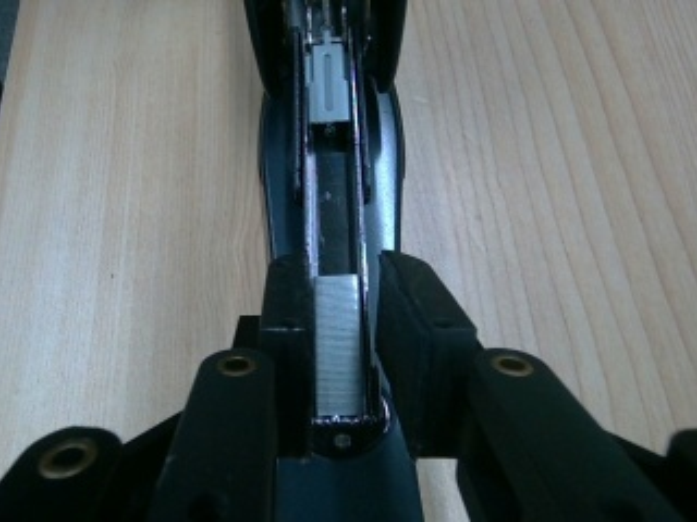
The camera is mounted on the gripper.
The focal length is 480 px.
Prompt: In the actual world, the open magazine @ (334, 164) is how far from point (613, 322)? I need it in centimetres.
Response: Around 10.7 centimetres, point to point.

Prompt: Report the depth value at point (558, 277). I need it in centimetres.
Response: 17.0 centimetres.

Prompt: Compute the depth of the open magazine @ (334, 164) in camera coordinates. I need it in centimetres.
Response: The camera is 13.9 centimetres from the open magazine @ (334, 164).

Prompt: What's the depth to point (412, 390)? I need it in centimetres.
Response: About 7.8 centimetres from the camera.

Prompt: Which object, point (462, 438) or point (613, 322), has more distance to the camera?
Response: My answer is point (613, 322).

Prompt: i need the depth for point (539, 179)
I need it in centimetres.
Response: Estimated at 18.3 centimetres.

